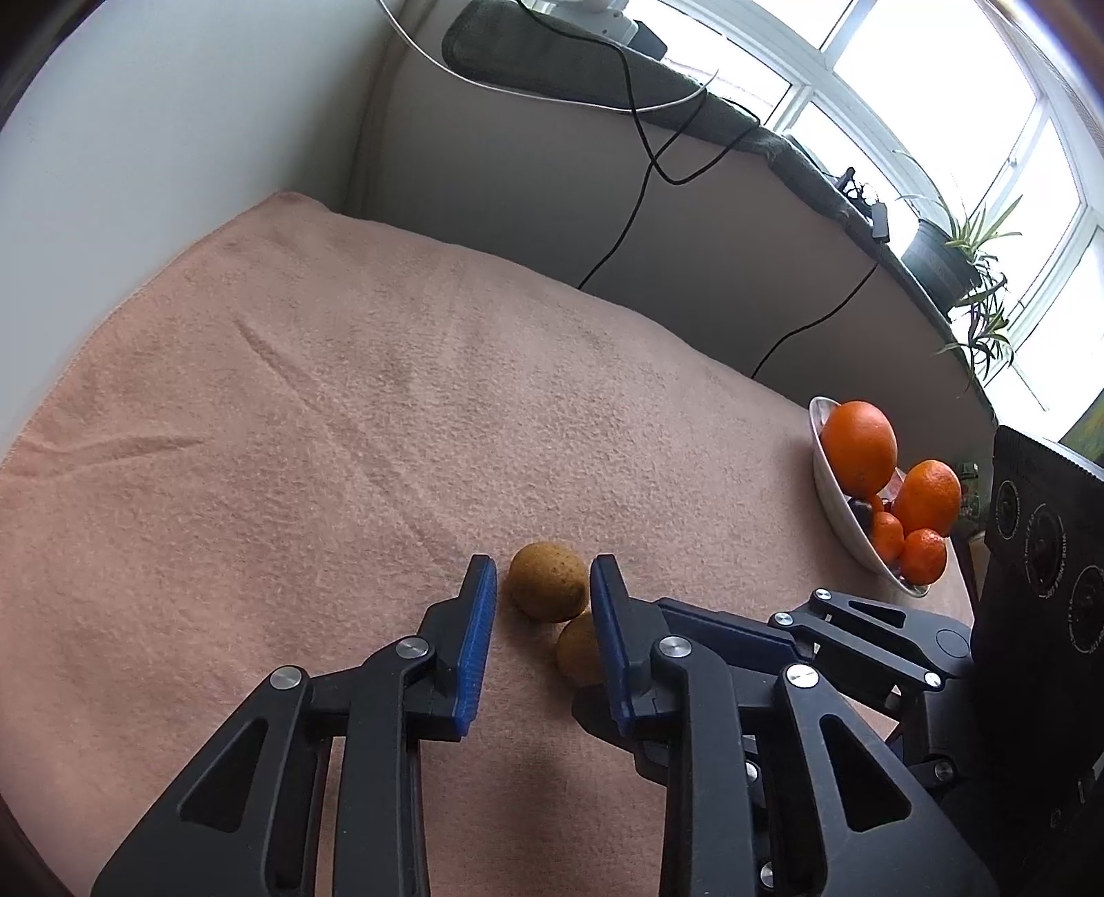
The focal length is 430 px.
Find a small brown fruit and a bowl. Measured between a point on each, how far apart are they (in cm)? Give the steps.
Small brown fruit: pixel (546, 580), depth ≈ 12.5 cm
Bowl: pixel (833, 502), depth ≈ 22.2 cm
Difference across the image ≈ 18.3 cm
Depth difference = 22.2 - 12.5 = 9.7 cm
Straight-line distance = sqrt(difference across the image^2 + depth difference^2) = sqrt(18.3^2 + 9.7^2) = 20.7 cm
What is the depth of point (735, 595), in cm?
17.3
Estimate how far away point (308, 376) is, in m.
0.15
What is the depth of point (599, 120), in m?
0.28
